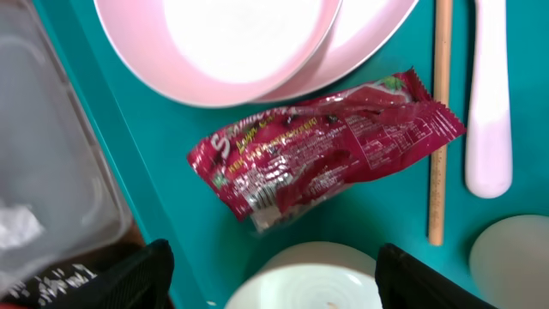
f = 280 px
planar gripper move to the pale pink plate seen at (140, 22): 7.2 cm left, then 7.1 cm up
measured depth of the teal tray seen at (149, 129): 19.5 cm
measured fingertip distance to the shiny red snack wrapper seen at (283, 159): 7.3 cm
end effector approach offset of the pale pink plate seen at (140, 22): 9.4 cm
